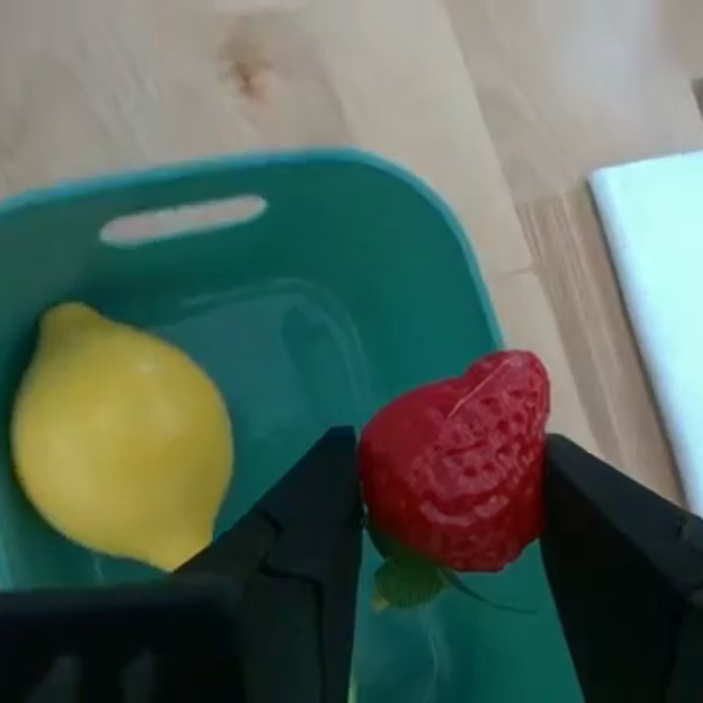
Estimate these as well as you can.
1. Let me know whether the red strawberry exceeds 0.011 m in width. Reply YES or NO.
YES
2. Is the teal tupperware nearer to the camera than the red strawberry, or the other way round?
The red strawberry
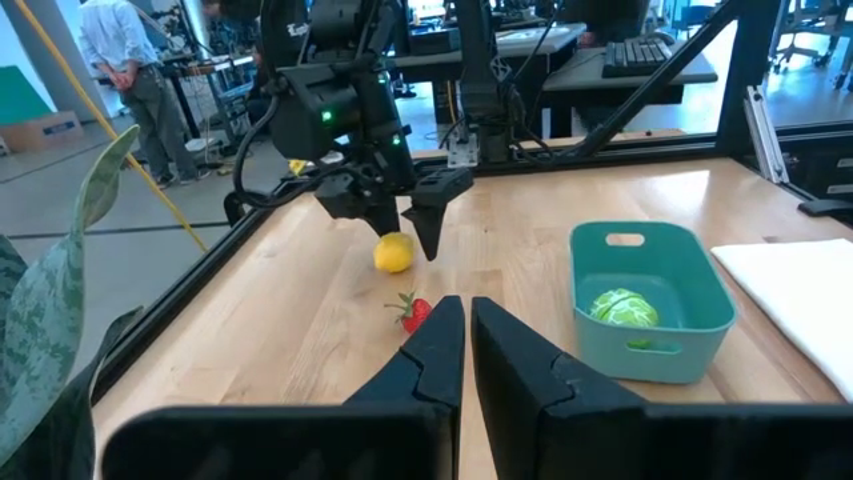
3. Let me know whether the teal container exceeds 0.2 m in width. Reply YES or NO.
NO
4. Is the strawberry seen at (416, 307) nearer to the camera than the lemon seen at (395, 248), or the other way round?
The strawberry
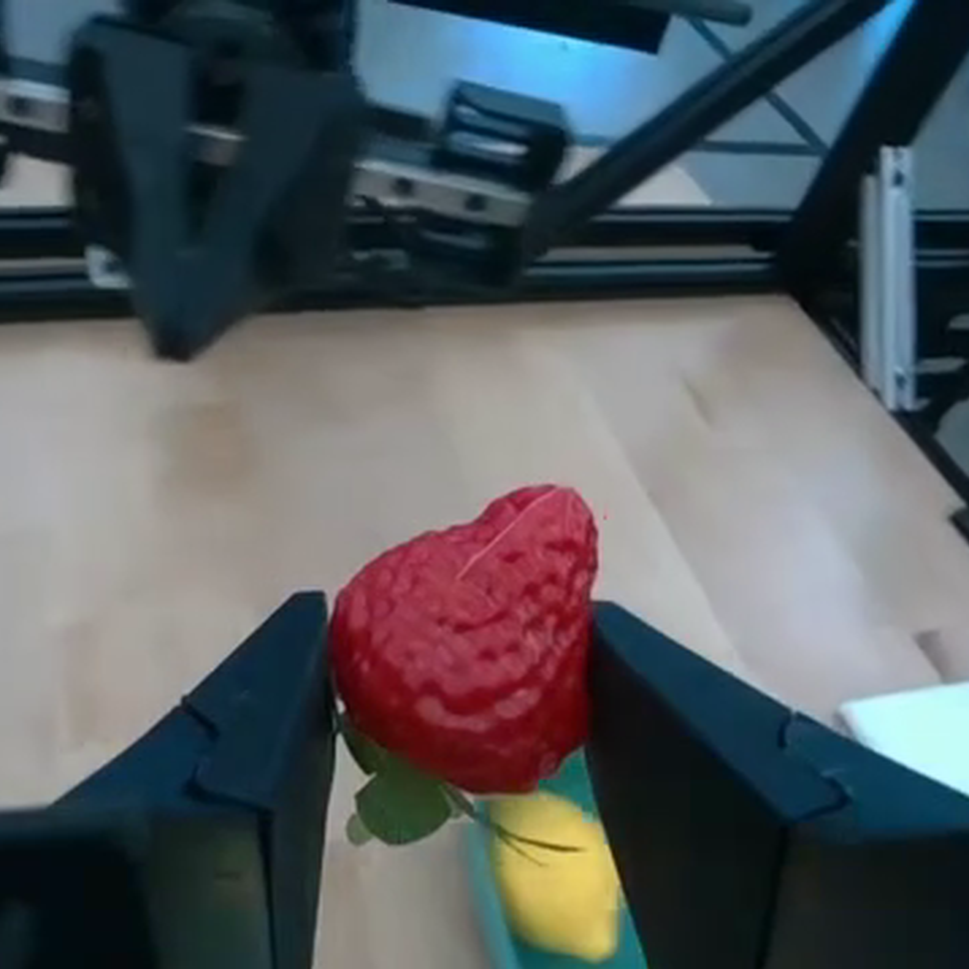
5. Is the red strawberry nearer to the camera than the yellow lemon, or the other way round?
The red strawberry
